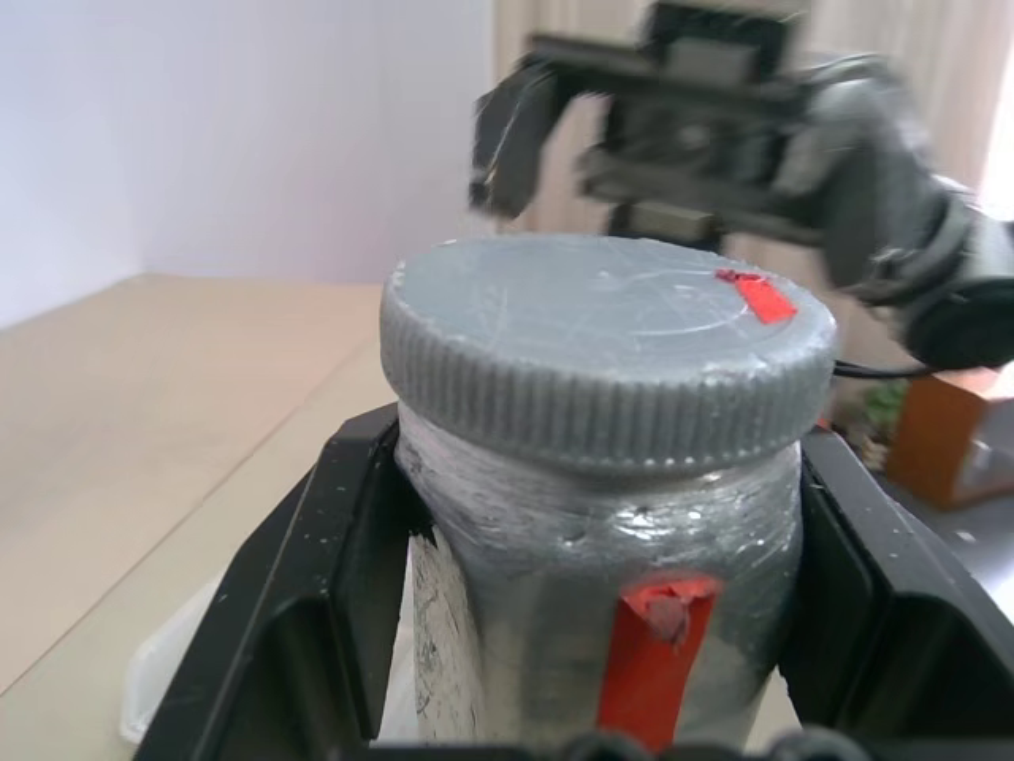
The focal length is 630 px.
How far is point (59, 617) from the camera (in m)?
0.276
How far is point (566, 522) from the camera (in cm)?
6.0
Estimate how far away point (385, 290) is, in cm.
6.9
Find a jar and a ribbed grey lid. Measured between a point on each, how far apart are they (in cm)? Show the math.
Jar: pixel (607, 408), depth ≈ 5.5 cm
Ribbed grey lid: pixel (564, 349), depth ≈ 5.8 cm
Difference across the image ≈ 0.6 cm
Depth difference = 5.8 - 5.5 = 0.3 cm
Total distance = √(difference across the image² + depth difference²) = √(0.6² + 0.3²) = 0.7 cm
